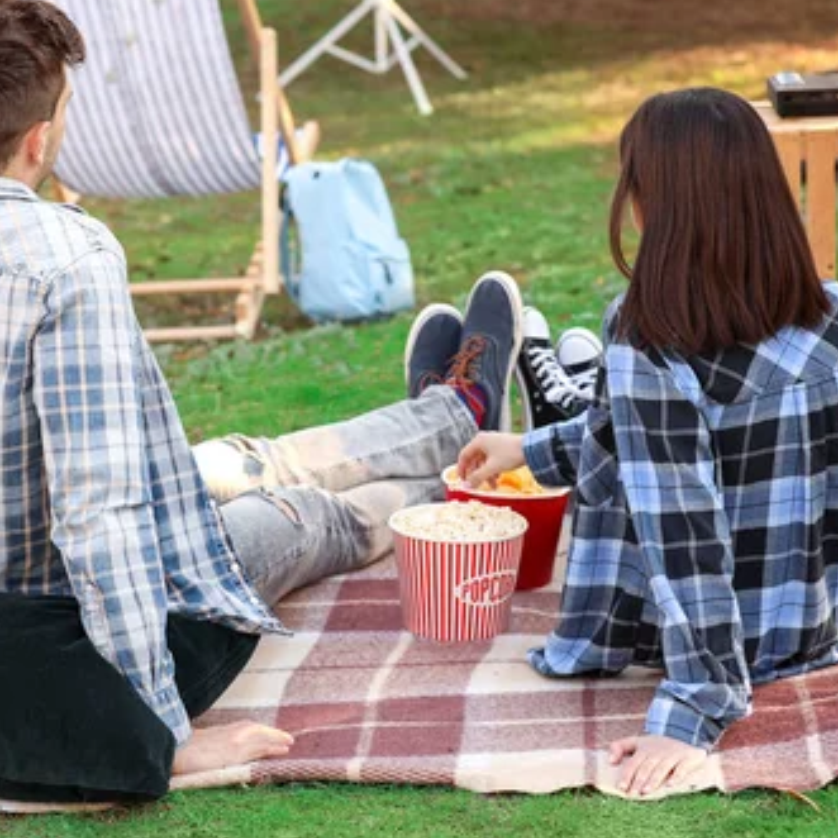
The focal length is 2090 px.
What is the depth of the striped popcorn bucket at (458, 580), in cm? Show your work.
Edge pixels: (456, 501), (456, 642)
Real size ≈ 22.5 cm
Size in the image = 642 - 501 = 141 px
Depth = focal length × real size / size in the image = 2090 × 22.5 / 141 = 333.5 cm
